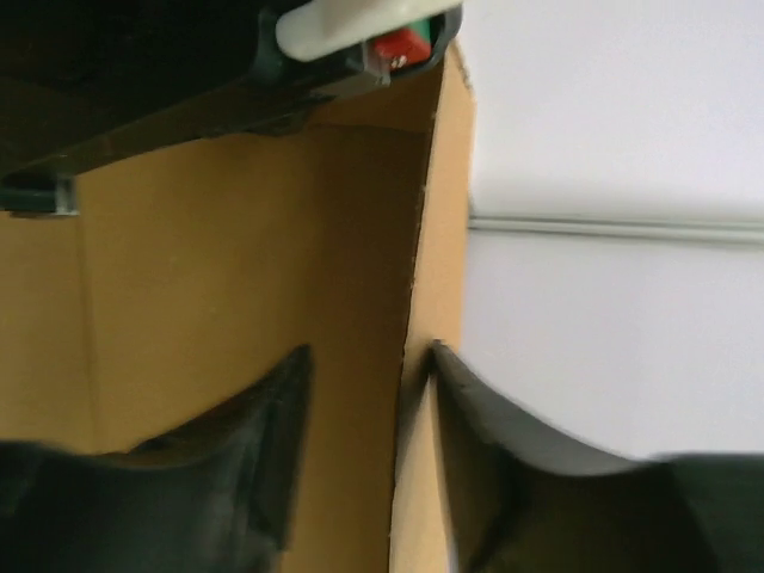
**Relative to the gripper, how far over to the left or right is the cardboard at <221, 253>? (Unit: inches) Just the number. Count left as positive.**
2.3

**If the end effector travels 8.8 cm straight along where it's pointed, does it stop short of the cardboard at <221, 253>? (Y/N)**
N.

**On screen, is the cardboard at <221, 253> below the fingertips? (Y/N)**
N.

